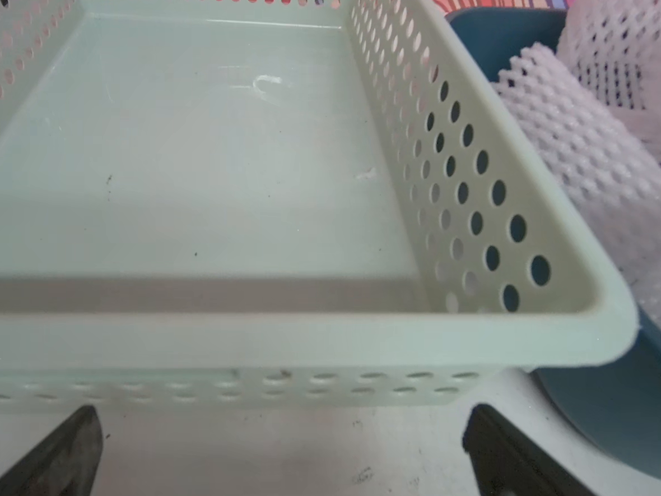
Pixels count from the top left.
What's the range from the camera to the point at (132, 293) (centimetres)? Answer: 16.0
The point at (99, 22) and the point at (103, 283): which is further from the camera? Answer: point at (99, 22)
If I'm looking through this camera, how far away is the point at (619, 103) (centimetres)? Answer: 21.0
